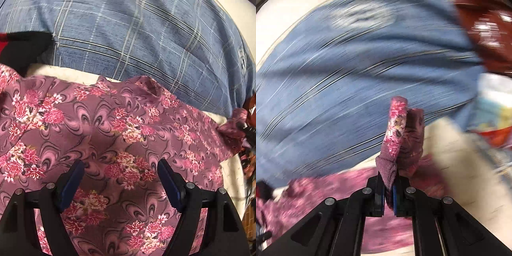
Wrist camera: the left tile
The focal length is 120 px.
Question: How far away does the blue checked blanket located at (136,45) sit from the point where this was shot?
1. 8.1 inches 2. 3.9 inches
Answer: 1

Question: What's the distance between the spot at pixel (207,59) and the purple floral garment located at (107,128)?
1. 13.1 inches 2. 19.4 inches
Answer: 1

Question: Could you estimate how far the purple floral garment located at (107,128) is from the camera?
1. 12.6 inches 2. 6.9 inches
Answer: 2

Question: From where this photo was taken, how far away is the spot at pixel (204,70)?
1. 22.1 inches 2. 10.6 inches
Answer: 2

